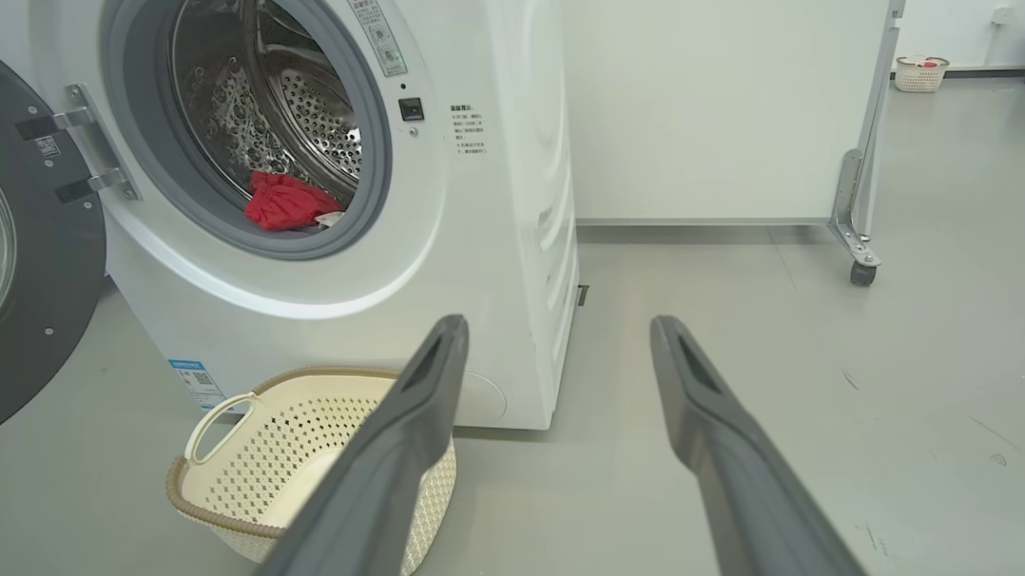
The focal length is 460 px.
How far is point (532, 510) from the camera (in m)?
0.56
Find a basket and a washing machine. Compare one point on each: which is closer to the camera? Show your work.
Basket: at (242, 488), depth: about 55.5 cm
Washing machine: at (154, 71), depth: about 49.1 cm
Compare the depths: 49.1 < 55.5
Closer to the camera: washing machine
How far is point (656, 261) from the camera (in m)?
1.07
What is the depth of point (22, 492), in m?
0.66
